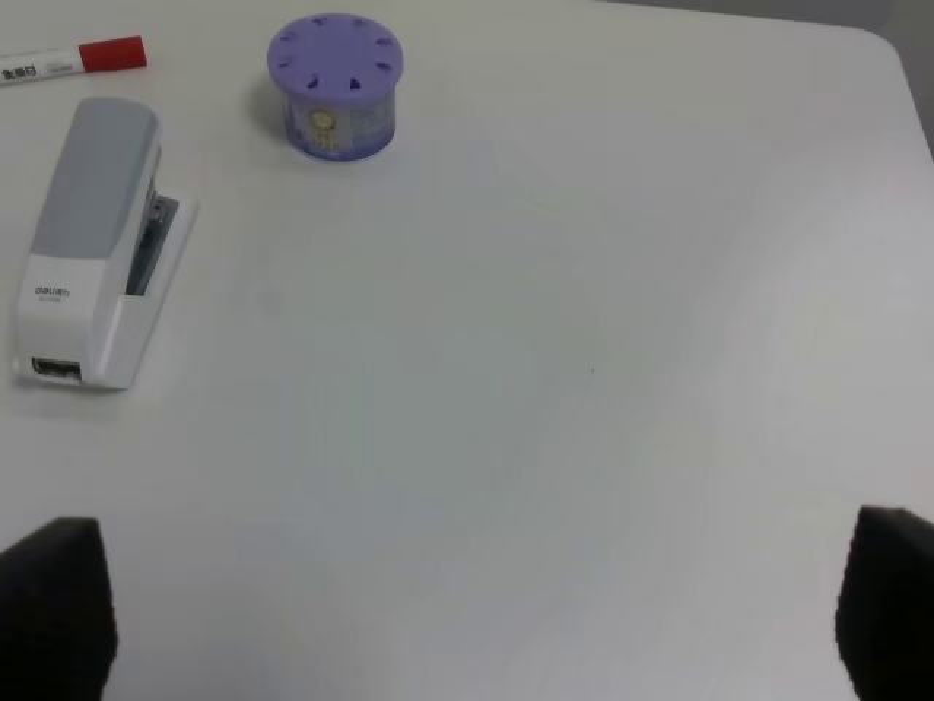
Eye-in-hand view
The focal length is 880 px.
**Question:** The distance from the gripper fingertips to the stapler at pixel [108, 244] is what? Round it. Reply in plain English.
**Answer:** Distance is 33cm.

